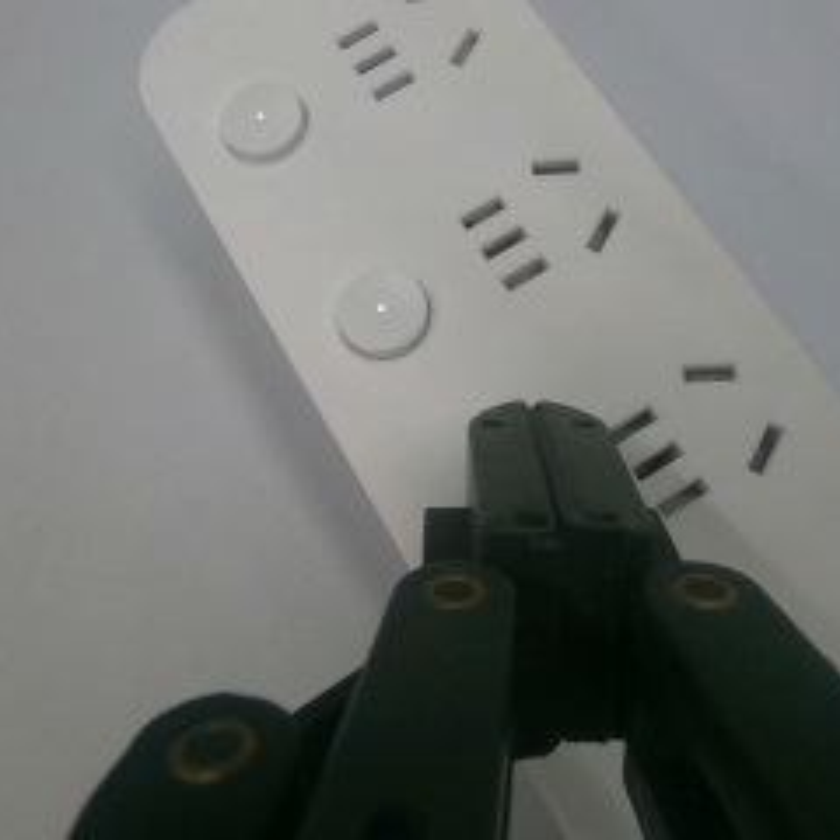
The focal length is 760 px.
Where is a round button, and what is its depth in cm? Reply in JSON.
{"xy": [383, 309], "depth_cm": 11.6}
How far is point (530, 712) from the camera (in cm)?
7.4
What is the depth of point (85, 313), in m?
0.157
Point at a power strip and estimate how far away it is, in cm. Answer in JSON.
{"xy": [481, 260], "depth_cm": 11.8}
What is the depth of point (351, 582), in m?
0.139
